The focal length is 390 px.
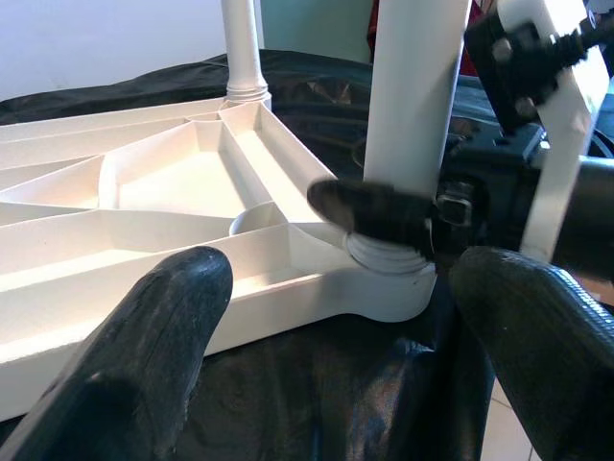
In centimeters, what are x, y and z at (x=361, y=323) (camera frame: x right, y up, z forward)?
(2.6, -5.0, 20.7)

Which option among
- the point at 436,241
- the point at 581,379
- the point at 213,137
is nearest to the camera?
the point at 581,379

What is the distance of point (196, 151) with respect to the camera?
398 mm

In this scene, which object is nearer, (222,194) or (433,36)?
(433,36)

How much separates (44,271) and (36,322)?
55 mm

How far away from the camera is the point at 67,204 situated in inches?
11.41

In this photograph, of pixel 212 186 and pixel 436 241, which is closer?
pixel 436 241

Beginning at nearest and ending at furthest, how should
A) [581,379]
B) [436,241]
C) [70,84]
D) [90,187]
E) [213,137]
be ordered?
[581,379]
[436,241]
[90,187]
[213,137]
[70,84]

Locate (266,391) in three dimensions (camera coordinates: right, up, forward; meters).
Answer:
(-0.021, -0.073, 0.175)

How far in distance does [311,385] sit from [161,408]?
0.121 metres

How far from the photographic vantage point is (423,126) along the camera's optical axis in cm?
16.0

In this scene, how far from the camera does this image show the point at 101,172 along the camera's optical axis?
304mm

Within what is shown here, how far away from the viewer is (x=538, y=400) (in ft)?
0.236

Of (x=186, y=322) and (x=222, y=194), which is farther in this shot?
(x=222, y=194)

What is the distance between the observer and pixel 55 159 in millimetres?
328

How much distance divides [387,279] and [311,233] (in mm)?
49

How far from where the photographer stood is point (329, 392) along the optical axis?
0.572 ft

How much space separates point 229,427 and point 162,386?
11.3 centimetres

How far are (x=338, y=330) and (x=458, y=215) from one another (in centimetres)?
8.7

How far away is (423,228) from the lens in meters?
0.167

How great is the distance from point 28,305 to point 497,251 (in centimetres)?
20.5

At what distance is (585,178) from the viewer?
13.8 centimetres

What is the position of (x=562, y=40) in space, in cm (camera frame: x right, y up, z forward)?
(7.4, 5.5, 11.6)
